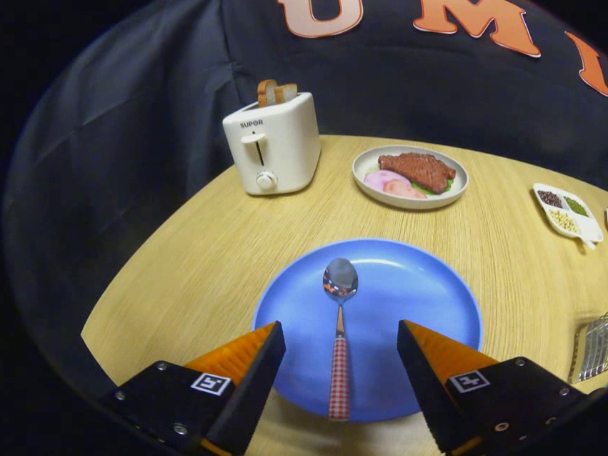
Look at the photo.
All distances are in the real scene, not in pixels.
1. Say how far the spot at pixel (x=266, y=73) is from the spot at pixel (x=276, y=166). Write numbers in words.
sixty centimetres
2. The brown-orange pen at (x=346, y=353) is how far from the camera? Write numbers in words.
not visible
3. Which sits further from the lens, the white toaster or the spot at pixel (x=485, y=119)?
the spot at pixel (x=485, y=119)
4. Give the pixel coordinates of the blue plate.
(x=421, y=301)
